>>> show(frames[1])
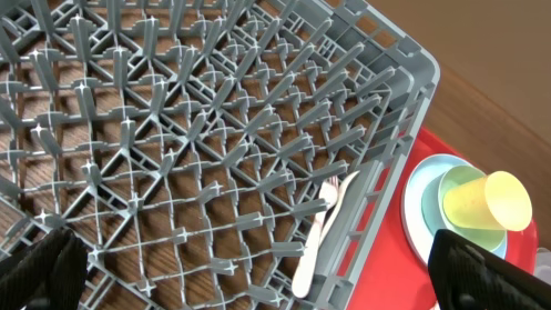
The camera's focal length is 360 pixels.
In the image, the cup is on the right.
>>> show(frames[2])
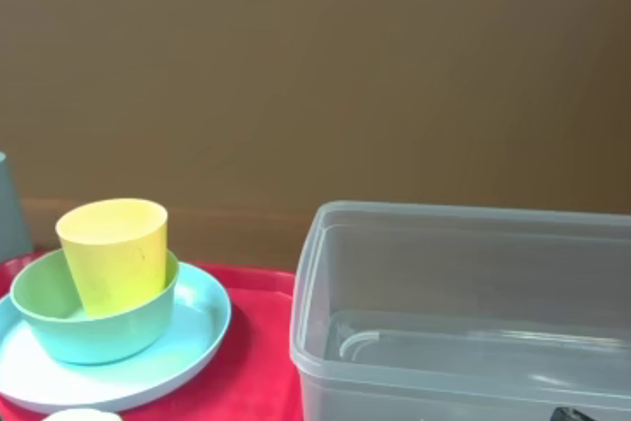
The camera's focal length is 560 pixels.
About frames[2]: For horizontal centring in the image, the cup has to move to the right.
